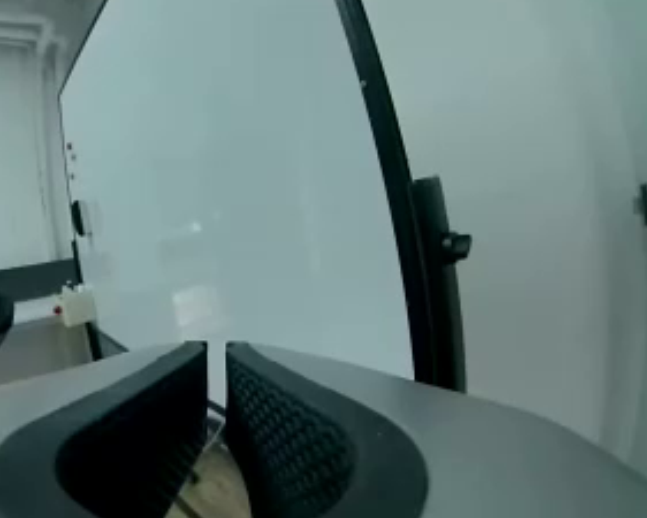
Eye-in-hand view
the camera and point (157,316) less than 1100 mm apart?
yep

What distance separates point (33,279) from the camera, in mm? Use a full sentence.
Point (33,279) sits 1867 mm from the camera.

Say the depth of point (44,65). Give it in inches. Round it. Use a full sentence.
The estimated depth of point (44,65) from the camera is 72 in.

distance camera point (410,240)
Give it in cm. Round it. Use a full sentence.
The distance from the camera to point (410,240) is 30 cm.

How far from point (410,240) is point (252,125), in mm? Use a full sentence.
Point (252,125) and point (410,240) are 220 mm apart.

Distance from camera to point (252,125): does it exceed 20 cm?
yep

